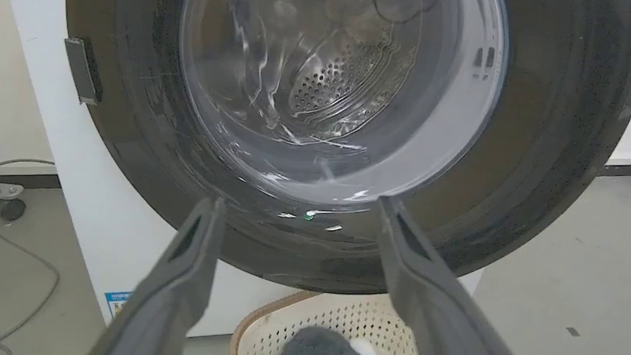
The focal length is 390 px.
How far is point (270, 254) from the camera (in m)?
0.461
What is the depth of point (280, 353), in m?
0.566
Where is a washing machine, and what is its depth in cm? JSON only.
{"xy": [298, 63], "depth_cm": 46.5}
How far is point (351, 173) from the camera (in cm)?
51.0
